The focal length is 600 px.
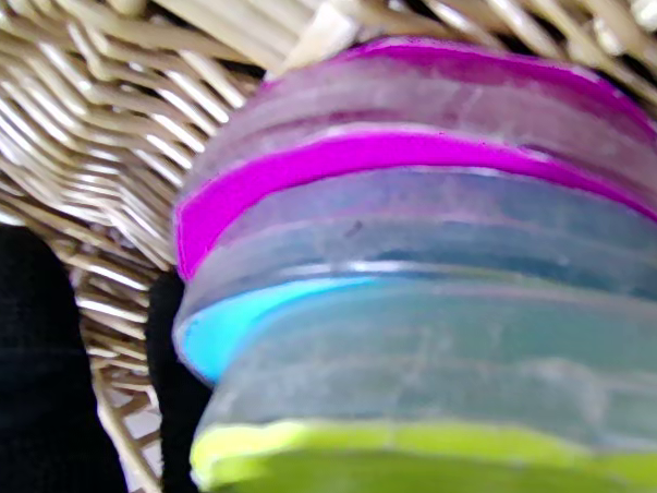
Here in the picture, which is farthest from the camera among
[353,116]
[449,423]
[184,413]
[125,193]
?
[125,193]

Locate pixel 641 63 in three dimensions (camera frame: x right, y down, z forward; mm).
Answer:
(44, -26, 83)

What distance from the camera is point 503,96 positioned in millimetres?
75

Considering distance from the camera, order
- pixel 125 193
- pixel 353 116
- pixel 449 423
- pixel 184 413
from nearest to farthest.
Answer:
pixel 449 423 → pixel 353 116 → pixel 184 413 → pixel 125 193

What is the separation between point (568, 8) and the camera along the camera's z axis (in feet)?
0.258

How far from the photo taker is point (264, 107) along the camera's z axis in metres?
0.087

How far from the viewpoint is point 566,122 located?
0.074 m

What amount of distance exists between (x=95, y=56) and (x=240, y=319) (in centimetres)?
4.9

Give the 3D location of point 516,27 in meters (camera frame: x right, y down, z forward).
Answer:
(0.025, -0.029, 0.081)

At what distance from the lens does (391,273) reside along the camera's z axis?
6.3 centimetres

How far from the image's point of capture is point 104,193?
12.3 centimetres

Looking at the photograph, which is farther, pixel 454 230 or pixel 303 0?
pixel 303 0

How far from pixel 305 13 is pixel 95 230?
7.3 centimetres

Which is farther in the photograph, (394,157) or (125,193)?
(125,193)

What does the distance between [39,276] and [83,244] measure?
1.31 inches

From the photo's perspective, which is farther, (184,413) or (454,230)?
(184,413)

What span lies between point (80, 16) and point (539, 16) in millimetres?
63

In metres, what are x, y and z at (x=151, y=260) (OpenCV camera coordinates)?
(-0.040, 0.003, 0.137)

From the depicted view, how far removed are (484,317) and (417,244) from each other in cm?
1.2

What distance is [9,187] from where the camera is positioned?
4.80 inches

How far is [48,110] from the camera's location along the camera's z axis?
103mm

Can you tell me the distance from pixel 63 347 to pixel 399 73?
0.066 meters

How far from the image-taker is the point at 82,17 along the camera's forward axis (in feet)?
0.286
